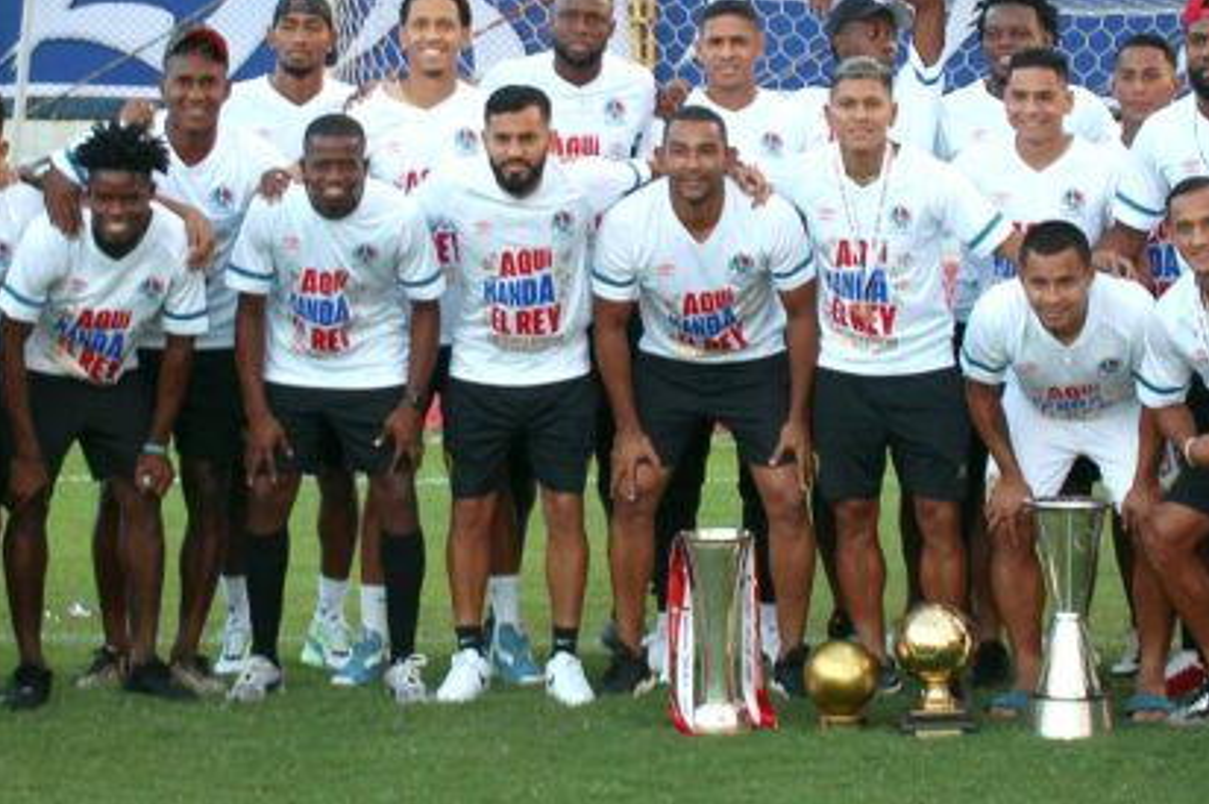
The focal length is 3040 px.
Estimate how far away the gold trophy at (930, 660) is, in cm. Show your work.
Endpoints: (933, 602), (933, 735)
True size ≈ 38.1 cm
Size in the image = 735 - 602 = 133 px
Depth = focal length · true size / size in the image = 3040 · 38.1 / 133 = 870.9 cm
